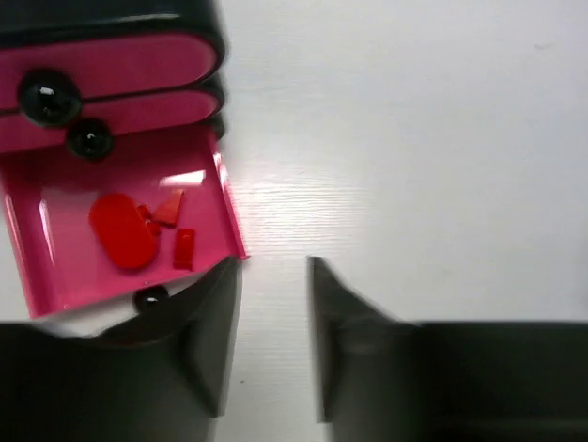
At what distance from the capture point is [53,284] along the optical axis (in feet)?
0.996

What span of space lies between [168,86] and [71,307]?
206 mm

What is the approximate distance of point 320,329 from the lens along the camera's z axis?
0.345 feet

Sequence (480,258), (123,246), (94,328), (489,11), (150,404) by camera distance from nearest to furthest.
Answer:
(150,404) → (123,246) → (94,328) → (480,258) → (489,11)

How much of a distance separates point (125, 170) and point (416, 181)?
29.2 centimetres

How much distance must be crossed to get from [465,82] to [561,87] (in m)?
0.130

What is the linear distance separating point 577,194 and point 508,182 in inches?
3.52

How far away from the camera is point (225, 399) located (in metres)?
0.324

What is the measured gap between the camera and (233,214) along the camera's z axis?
316 mm

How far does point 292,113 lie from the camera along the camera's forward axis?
383 millimetres

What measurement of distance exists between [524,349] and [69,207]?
1.189 feet

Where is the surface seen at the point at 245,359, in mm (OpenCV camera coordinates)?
(-44, 126, 333)

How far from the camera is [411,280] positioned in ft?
1.231

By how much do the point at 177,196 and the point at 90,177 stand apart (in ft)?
0.257

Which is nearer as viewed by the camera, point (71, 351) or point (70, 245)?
point (71, 351)

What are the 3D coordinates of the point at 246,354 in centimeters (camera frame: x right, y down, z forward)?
(-4.3, 12.1, 33.4)

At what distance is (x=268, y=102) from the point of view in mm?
380

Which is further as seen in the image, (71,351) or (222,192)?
(222,192)

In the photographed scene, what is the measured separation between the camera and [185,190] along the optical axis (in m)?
0.342

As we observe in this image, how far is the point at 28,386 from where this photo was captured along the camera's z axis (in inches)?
1.42

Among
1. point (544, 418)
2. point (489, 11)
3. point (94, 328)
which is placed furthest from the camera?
point (489, 11)

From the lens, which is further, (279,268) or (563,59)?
(563,59)

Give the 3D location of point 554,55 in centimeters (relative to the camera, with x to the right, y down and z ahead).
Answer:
(32.3, -20.6, 46.1)
